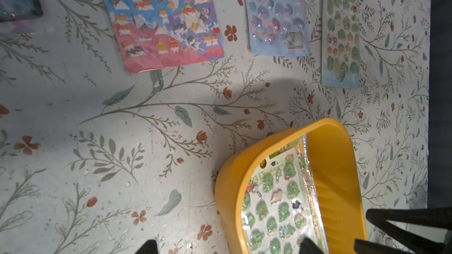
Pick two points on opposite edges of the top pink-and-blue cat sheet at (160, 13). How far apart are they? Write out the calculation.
Real size ~ 9.4 cm
Opposite edges: (112, 22), (212, 4)
Size in pixels = sqrt((212 - 112)**2 + (22 - 4)**2) = 102 px
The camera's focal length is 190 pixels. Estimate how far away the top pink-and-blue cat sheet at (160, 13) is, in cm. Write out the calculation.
Distance = focal length * real size / size in pixels = 190 * 9.4 / 102 = 17.5 cm
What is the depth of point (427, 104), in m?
0.49
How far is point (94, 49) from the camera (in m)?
0.15
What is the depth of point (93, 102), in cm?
14.8
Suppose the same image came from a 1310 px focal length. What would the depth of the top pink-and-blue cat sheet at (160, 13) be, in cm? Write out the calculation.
Distance = focal length * real size / size in pixels = 1310 * 9.4 / 102 = 120.7 cm
